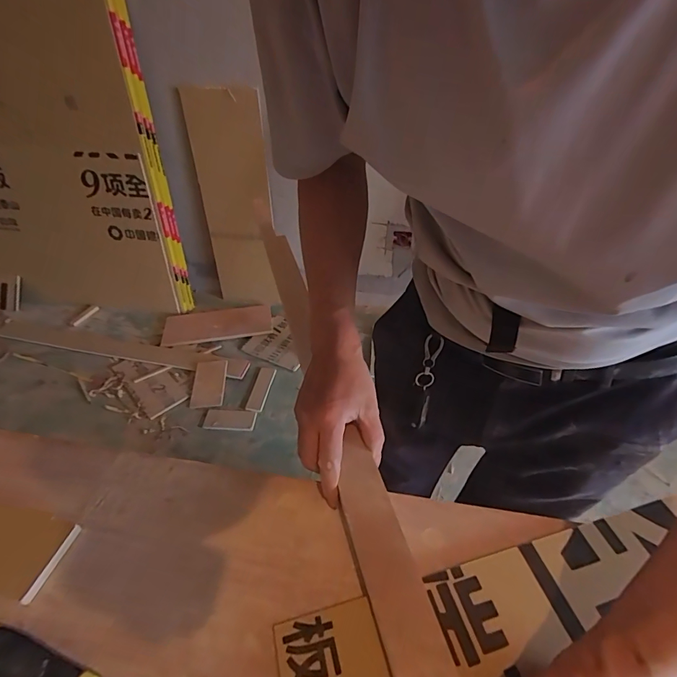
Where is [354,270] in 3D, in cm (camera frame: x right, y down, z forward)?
(1.8, -8.1, 47.8)

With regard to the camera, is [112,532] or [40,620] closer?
[40,620]

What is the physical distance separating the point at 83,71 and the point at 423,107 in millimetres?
1670

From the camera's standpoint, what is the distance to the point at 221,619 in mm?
347

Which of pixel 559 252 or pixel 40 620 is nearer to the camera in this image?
pixel 559 252

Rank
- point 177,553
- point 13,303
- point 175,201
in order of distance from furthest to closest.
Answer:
point 13,303 > point 175,201 > point 177,553

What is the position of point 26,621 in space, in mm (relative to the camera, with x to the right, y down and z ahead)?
(-264, 240, 343)

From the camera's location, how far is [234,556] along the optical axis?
384 mm

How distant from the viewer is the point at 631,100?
0.183 metres

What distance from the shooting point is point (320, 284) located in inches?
18.70

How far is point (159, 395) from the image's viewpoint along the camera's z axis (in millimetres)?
1449

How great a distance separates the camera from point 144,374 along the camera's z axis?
60.19 inches

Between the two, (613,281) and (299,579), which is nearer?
(613,281)

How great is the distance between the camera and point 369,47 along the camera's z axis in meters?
0.233

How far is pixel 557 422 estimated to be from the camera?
18.80 inches

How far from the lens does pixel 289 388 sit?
1.471 meters

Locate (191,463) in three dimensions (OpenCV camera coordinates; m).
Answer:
(-0.166, 0.141, 0.456)

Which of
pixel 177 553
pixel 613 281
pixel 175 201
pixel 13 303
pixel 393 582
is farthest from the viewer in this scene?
pixel 13 303

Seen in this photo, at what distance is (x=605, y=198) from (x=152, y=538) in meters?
0.455

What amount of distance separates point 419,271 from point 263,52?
0.876 feet

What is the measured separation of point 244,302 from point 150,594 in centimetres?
158.5

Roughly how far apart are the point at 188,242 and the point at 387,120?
62.68 inches

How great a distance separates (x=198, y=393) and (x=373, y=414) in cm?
115.5
